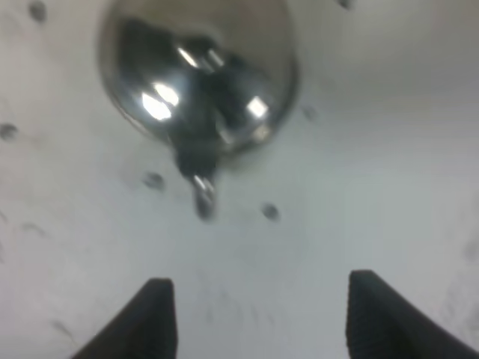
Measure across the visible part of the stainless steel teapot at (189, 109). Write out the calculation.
Actual size ≈ 9.9 cm
Endpoints: (119, 109), (287, 109)
Apparent size = 287 - 119 = 168 px
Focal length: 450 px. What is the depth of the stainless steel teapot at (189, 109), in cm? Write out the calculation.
Depth = focal length × actual size / apparent size = 450 × 9.9 / 168 = 26.5 cm
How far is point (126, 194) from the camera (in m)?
0.27
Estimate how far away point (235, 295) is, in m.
0.28
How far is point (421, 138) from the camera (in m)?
0.27
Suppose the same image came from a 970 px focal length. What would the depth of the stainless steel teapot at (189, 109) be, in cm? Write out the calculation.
Depth = focal length × actual size / apparent size = 970 × 9.9 / 168 = 57.2 cm
